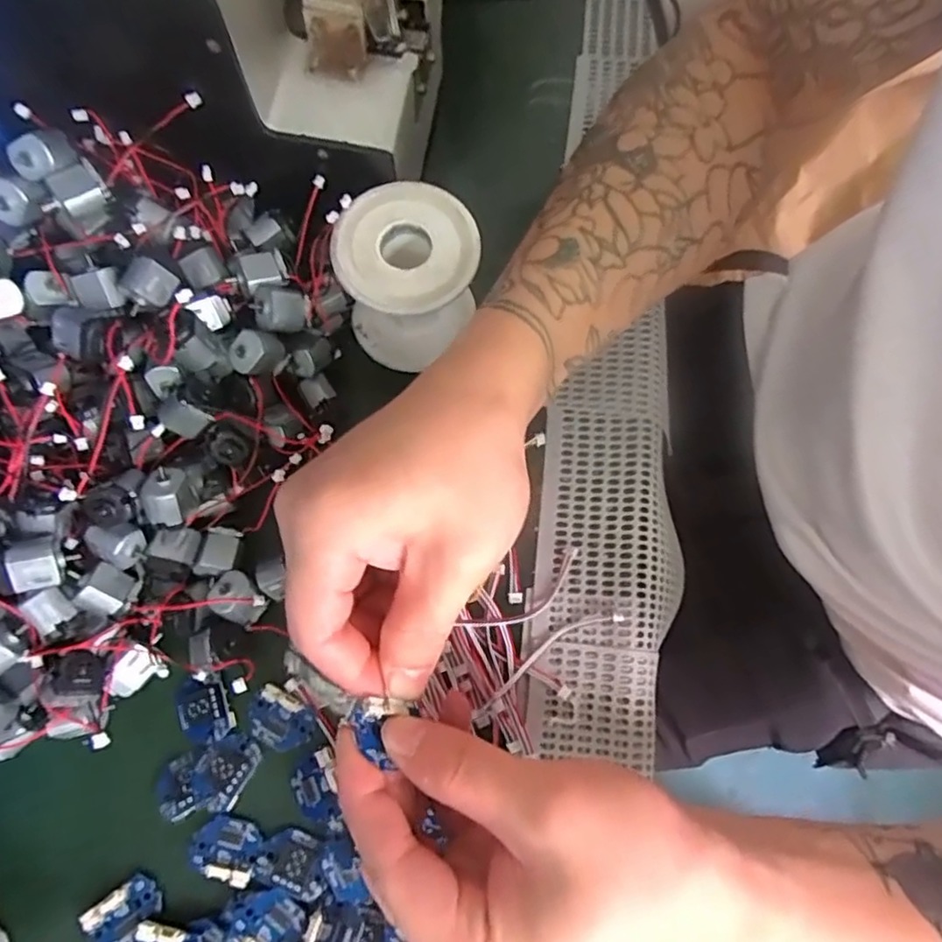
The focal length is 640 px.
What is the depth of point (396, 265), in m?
0.274
